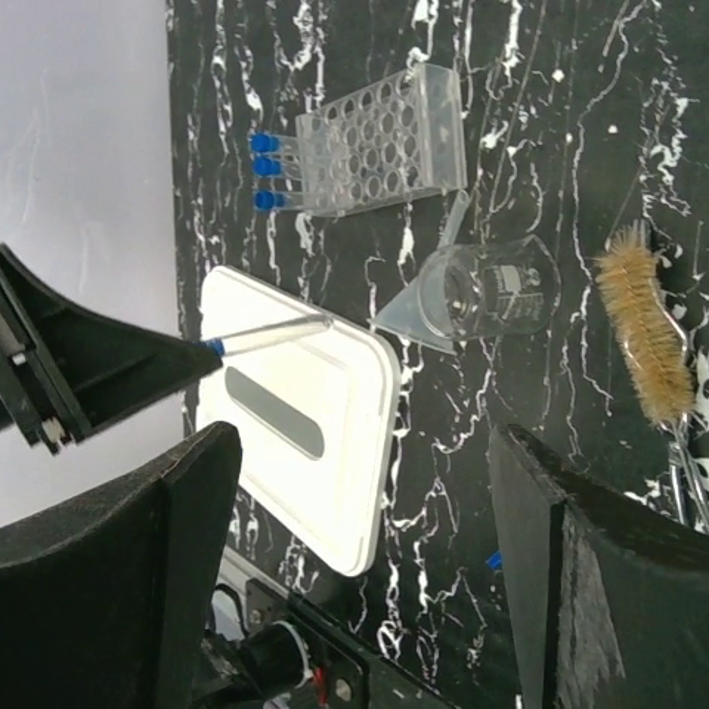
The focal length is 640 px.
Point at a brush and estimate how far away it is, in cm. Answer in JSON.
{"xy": [652, 336], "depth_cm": 30.6}
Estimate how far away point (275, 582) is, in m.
0.667
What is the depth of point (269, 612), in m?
0.672
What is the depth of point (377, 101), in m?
0.423
